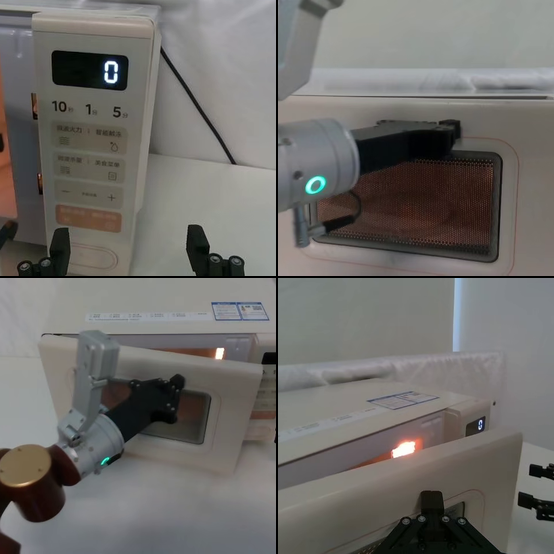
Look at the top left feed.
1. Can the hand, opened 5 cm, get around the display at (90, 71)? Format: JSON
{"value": true}
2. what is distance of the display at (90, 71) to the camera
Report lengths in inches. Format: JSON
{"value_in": 8.1}
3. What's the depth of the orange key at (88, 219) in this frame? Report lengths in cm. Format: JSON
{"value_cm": 26.7}
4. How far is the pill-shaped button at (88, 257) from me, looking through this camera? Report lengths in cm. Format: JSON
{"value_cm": 29.0}
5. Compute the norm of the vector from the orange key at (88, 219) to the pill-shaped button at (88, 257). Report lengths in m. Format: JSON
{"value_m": 0.050}
